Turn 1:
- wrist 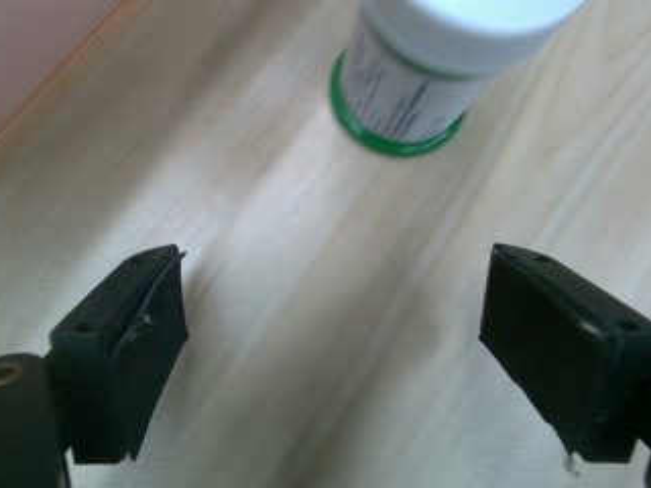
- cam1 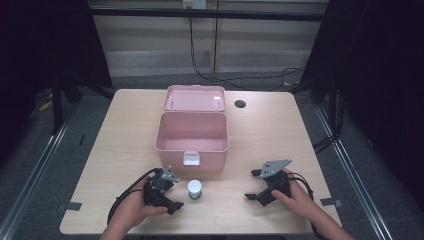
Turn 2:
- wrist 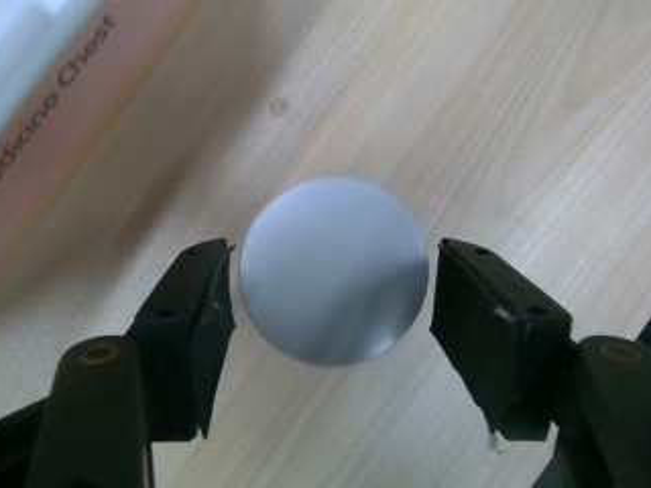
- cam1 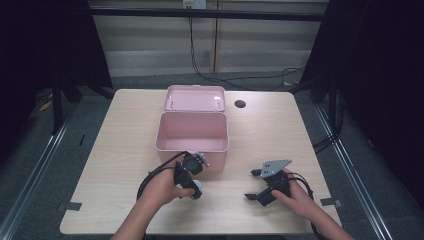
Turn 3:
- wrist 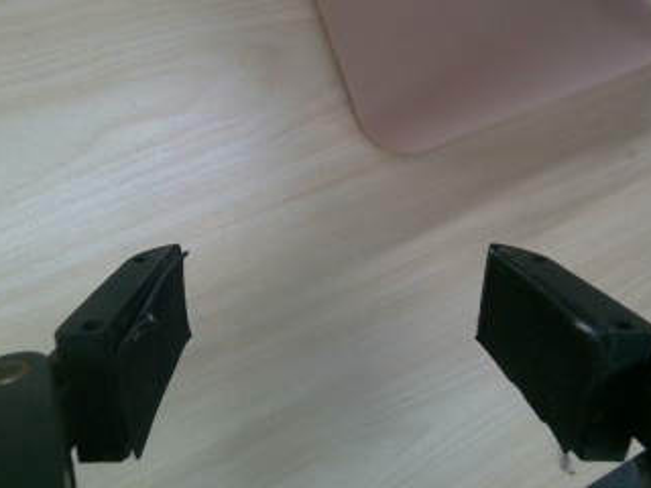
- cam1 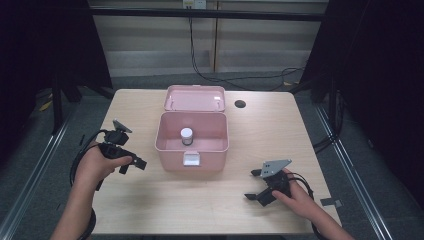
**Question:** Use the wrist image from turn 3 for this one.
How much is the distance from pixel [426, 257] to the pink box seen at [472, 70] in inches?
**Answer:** 3.9 inches

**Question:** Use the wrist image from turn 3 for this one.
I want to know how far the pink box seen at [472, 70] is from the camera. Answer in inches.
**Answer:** 5.0 inches

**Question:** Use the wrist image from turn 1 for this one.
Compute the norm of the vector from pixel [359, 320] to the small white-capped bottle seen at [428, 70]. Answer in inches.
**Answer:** 2.5 inches

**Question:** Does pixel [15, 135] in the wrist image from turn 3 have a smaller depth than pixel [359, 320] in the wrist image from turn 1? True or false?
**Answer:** False

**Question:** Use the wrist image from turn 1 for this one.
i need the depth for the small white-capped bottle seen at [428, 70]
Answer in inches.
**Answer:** 3.4 inches

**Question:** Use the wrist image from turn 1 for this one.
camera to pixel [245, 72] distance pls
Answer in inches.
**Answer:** 4.9 inches

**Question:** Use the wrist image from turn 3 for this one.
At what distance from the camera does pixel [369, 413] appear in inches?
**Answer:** 8.0 inches

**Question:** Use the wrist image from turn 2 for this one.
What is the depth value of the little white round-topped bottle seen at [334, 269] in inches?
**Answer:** 3.7 inches

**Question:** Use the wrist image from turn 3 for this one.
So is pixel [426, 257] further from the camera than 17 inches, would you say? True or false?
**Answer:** False

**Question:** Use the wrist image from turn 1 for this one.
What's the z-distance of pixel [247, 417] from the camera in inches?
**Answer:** 4.3 inches

